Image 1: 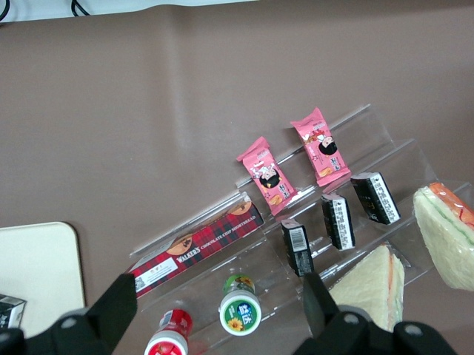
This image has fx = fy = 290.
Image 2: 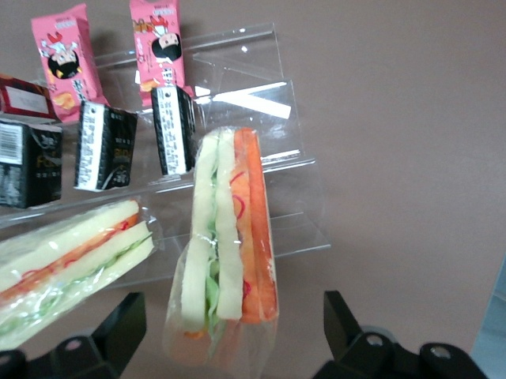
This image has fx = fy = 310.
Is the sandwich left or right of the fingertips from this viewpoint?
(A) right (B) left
(B) left
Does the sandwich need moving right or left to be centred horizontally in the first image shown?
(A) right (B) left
(B) left
